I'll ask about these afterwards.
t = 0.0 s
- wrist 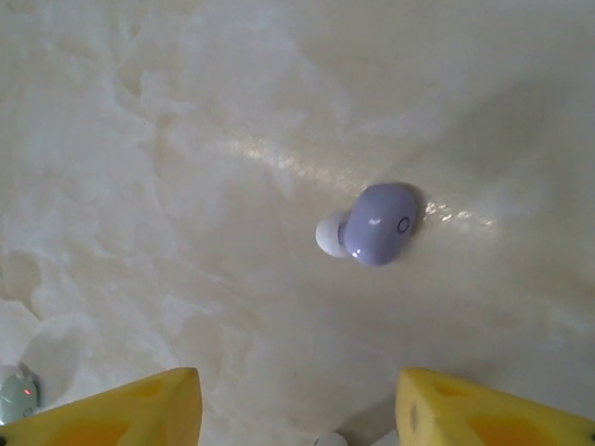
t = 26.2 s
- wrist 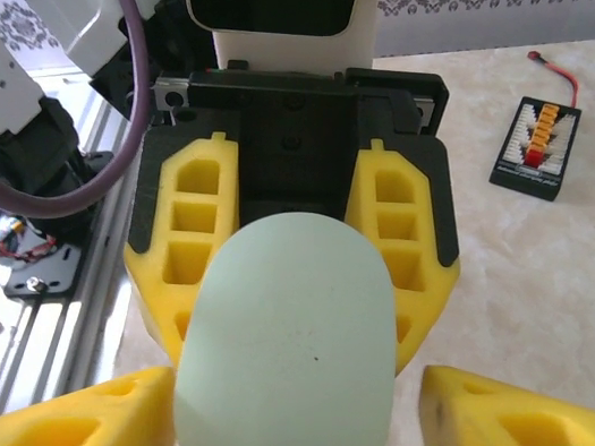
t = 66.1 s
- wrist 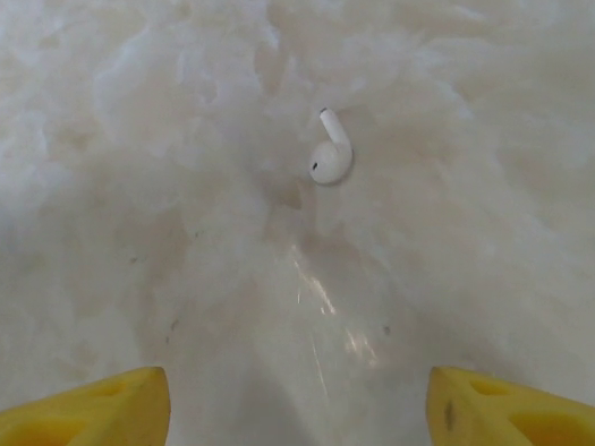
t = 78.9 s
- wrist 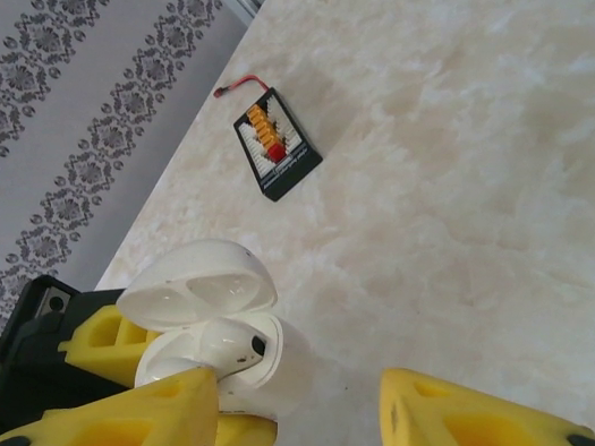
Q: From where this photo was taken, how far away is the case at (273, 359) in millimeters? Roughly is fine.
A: About 105 millimetres
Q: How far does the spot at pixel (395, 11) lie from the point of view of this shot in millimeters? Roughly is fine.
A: About 475 millimetres
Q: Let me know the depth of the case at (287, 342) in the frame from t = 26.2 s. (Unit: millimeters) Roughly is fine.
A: About 80 millimetres
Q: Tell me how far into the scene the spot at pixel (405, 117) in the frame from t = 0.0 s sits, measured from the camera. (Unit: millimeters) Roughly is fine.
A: About 117 millimetres
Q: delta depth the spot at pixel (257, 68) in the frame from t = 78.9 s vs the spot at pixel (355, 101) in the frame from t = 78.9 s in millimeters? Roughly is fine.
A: About 158 millimetres
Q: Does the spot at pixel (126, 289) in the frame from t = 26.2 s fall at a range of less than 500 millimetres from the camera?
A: Yes
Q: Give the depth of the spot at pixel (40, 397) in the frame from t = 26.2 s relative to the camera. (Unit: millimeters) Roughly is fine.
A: About 368 millimetres
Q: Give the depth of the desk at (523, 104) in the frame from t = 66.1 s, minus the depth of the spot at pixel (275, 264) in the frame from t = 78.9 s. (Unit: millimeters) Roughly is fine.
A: -247 millimetres
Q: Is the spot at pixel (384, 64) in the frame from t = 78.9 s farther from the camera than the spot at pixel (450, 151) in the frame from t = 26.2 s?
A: No
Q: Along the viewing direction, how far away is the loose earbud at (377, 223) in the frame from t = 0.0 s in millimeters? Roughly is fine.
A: About 109 millimetres
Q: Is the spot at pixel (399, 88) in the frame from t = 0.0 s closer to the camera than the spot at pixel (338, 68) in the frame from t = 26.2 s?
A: Yes
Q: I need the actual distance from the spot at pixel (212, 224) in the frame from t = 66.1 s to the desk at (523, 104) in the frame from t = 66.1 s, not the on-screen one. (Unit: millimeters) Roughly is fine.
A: About 129 millimetres
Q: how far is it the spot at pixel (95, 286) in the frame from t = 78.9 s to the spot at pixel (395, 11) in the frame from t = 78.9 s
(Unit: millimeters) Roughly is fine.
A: About 553 millimetres
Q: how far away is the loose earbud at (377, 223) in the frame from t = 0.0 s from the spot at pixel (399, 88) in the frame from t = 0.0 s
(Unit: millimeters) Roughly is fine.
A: About 37 millimetres
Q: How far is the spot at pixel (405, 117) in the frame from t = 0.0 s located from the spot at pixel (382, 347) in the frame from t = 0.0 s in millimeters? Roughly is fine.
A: About 63 millimetres
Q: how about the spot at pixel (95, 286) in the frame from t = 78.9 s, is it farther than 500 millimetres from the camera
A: Yes
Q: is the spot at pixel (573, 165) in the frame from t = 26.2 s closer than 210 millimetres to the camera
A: No
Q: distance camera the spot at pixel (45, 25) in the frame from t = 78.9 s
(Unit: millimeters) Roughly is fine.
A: About 556 millimetres
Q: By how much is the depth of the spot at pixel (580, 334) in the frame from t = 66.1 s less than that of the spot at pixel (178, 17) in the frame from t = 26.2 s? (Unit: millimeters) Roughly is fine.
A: 81 millimetres
